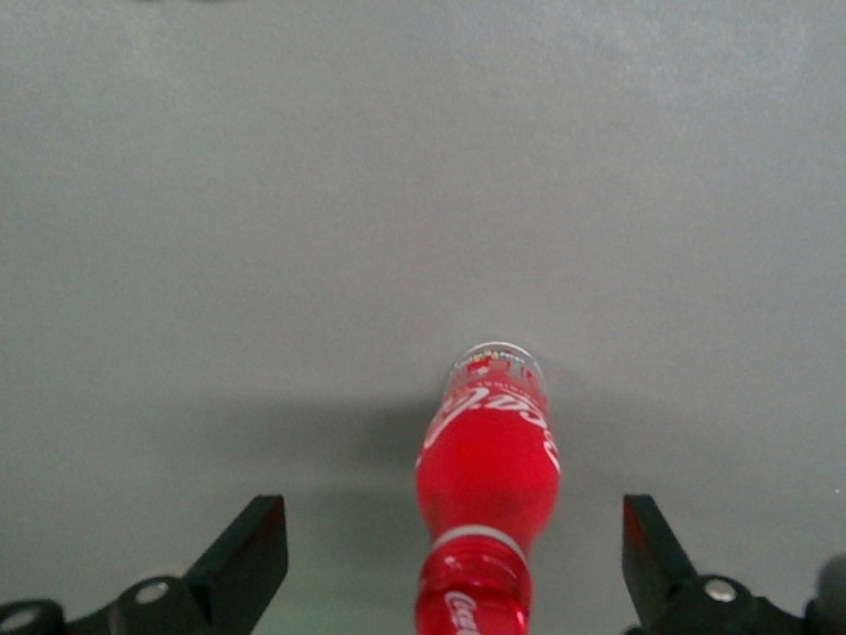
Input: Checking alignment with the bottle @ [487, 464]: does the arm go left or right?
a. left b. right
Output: b. right
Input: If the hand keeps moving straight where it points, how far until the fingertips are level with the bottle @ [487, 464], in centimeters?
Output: 1.4 centimeters.
